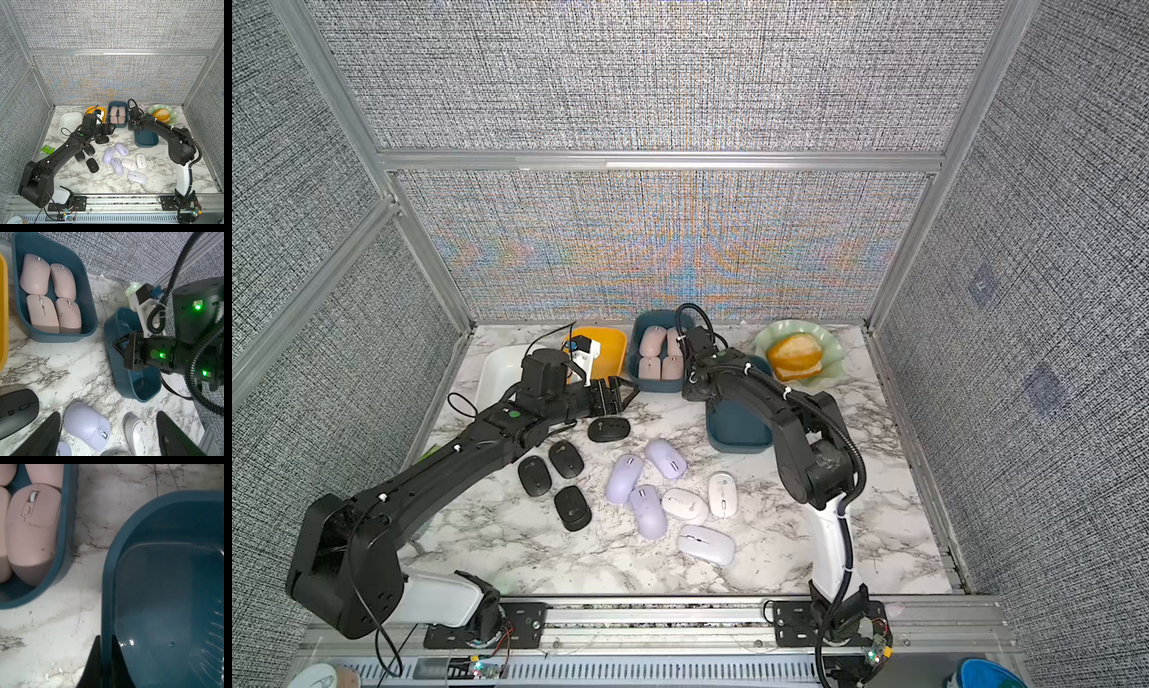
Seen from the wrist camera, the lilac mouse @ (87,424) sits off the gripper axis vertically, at 144 mm down.
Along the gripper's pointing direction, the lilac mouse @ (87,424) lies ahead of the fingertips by 86 mm.
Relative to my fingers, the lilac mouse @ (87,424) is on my left.
